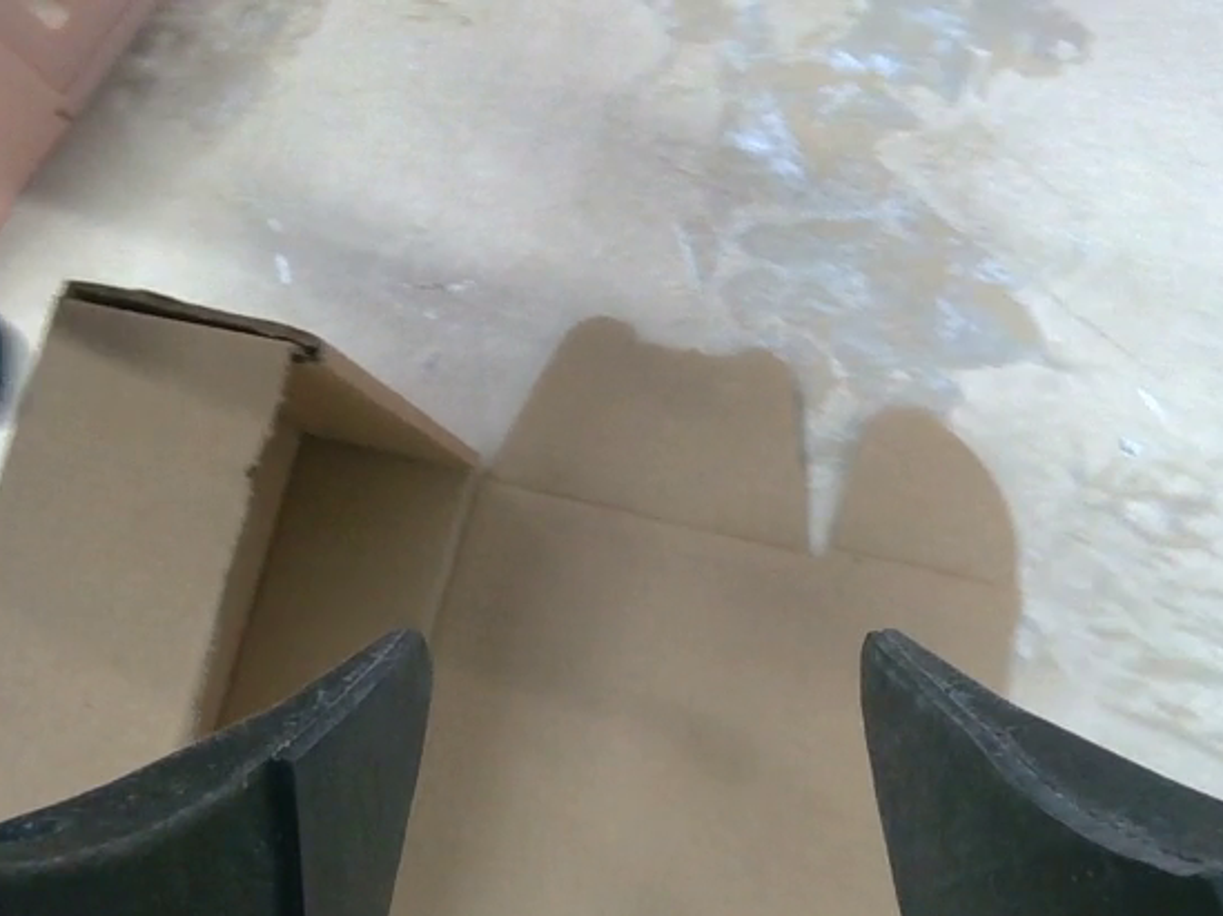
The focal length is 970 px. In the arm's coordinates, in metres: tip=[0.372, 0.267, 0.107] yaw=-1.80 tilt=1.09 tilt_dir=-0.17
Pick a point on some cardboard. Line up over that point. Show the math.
Cardboard: pixel (243, 518)
Where the gripper would land: (689, 684)
Gap right in the picture: about -0.067 m
Gap up in the picture: about 0.022 m
Picture right, in the arm's axes = (cos(yaw), sin(yaw)) = (cos(-1.80), sin(-1.80)) = (-0.227, -0.974)
Picture up, in the arm's axes = (-sin(yaw), cos(yaw)) = (0.974, -0.227)
Move = gap right * picture right + gap up * picture up = -0.067 * (-0.227, -0.974) + 0.022 * (0.974, -0.227) = (0.037, 0.060) m
New position = tip + move = (0.372, 0.267) + (0.037, 0.060) = (0.409, 0.327) m
Distance to move = sqrt(0.037^2 + 0.060^2) = 0.070 m
Already lined up (within 0.02 m)? 0.070 >= 0.02, so no
